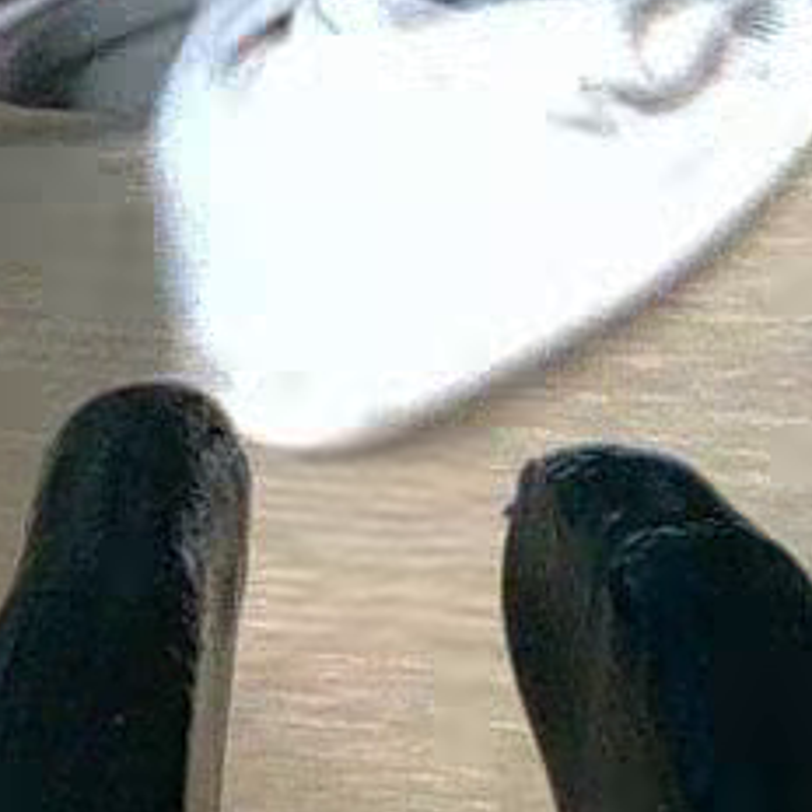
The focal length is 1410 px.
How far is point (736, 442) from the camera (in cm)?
33.7
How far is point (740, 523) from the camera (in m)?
0.085
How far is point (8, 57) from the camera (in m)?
0.697
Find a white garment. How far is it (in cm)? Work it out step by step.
Location: (418, 194)
Opposite edges: (160, 203), (748, 216)
Size in pixels = √((748 - 160)² + (216 - 203)²) = 588 px
Real size ≈ 13.7 cm
Depth = focal length × real size / size in pixels = 1410 × 13.7 / 588 = 32.9 cm
